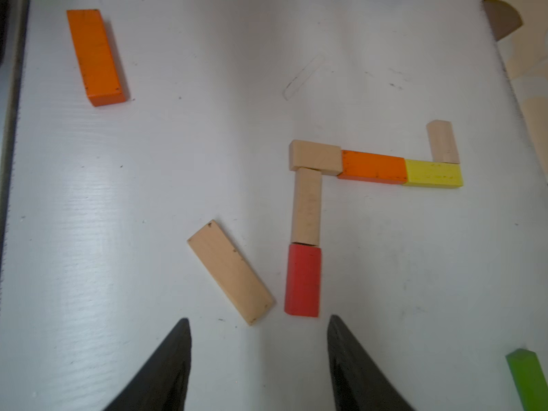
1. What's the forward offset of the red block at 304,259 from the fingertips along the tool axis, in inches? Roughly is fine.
5 in
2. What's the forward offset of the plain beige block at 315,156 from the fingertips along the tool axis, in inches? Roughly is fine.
8 in
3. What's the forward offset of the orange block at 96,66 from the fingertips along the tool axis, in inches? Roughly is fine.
7 in
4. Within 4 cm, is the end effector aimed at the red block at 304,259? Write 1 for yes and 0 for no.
0
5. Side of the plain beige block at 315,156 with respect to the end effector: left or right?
right
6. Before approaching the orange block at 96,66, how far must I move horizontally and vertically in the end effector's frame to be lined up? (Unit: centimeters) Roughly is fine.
15 cm to the left, then 10 cm up
